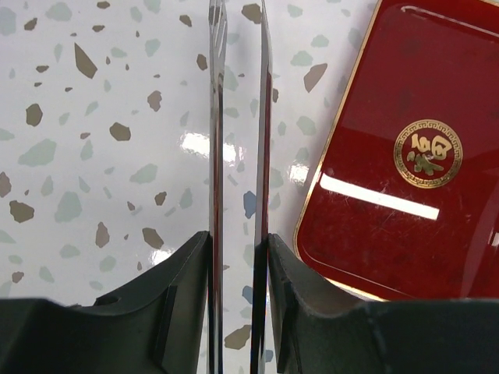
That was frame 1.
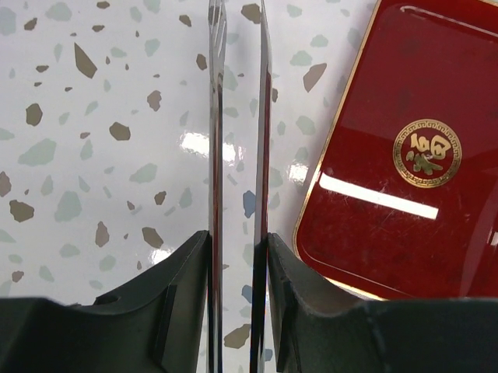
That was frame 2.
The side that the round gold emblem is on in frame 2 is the right.
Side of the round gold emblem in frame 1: right.
